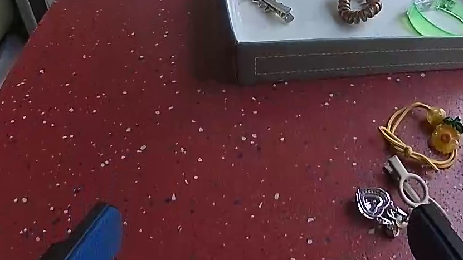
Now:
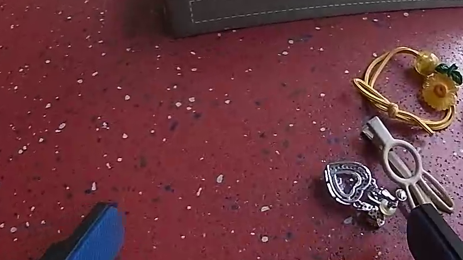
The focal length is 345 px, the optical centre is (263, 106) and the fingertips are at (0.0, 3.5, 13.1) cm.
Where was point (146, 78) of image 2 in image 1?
[216, 116]
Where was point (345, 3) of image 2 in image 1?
[374, 65]
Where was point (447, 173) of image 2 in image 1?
[448, 201]
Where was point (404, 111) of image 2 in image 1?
[417, 152]
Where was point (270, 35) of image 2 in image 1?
[315, 89]
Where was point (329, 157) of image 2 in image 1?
[358, 184]
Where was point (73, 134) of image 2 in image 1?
[154, 155]
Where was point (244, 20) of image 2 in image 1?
[295, 75]
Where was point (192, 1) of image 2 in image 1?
[257, 58]
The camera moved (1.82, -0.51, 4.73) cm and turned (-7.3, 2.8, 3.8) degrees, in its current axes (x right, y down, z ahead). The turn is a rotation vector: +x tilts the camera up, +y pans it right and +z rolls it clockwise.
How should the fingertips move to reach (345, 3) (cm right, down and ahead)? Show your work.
Same point in image 1: (374, 65)
Lens distortion: too large to triangulate
Depth ≈ 18.7 cm
Right of the camera ≈ 4.7 cm
Down from the camera ≈ -5.9 cm
From the fingertips = (right, down, depth) - fingertips = (4.7, -5.9, 18.7) - (0.0, 3.5, 13.1) = (4.7, -9.4, 5.6) cm
Between the fingers? no
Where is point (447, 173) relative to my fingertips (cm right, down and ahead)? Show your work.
Same point in image 1: (448, 201)
Lens distortion: too large to triangulate
Depth ≈ 14.0 cm
Right of the camera ≈ 8.4 cm
Down from the camera ≈ 3.1 cm
From the fingertips = (right, down, depth) - fingertips = (8.4, 3.1, 14.0) - (0.0, 3.5, 13.1) = (8.4, -0.4, 0.9) cm
Between the fingers? no
